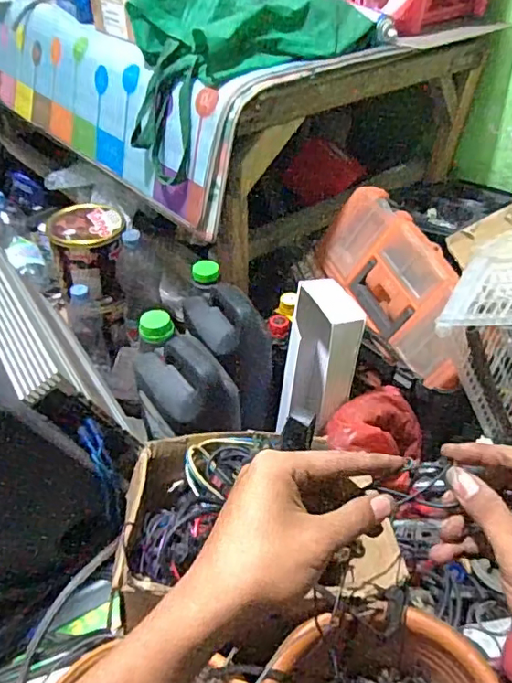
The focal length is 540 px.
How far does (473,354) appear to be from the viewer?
801 mm

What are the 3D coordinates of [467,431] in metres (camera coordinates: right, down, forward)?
(0.358, 0.151, 0.910)

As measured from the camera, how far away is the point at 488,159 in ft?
4.206

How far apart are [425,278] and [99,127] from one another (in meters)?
0.686

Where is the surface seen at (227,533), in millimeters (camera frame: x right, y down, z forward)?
(-16, 110, 315)

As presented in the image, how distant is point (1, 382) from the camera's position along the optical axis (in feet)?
2.223

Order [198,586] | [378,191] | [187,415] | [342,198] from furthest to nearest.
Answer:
[342,198]
[378,191]
[187,415]
[198,586]

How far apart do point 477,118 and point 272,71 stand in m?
0.656

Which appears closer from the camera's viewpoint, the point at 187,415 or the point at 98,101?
the point at 187,415

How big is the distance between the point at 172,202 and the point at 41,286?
0.575 meters

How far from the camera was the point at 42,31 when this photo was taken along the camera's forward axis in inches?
44.86

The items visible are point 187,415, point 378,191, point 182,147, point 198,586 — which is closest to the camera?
point 198,586

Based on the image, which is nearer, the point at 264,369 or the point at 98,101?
the point at 264,369

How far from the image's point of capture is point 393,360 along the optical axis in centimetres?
93.2

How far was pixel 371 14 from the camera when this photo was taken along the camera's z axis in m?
0.938

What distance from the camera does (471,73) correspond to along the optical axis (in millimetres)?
1146

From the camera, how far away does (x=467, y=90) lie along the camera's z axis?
3.874 feet

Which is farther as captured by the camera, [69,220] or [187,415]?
[69,220]

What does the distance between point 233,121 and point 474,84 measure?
0.684m

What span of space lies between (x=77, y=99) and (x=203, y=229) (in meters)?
0.442

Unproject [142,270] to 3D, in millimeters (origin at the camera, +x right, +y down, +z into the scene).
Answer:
(-227, -143, 1088)

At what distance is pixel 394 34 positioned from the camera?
935 mm

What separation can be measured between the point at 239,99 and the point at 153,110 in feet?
0.597
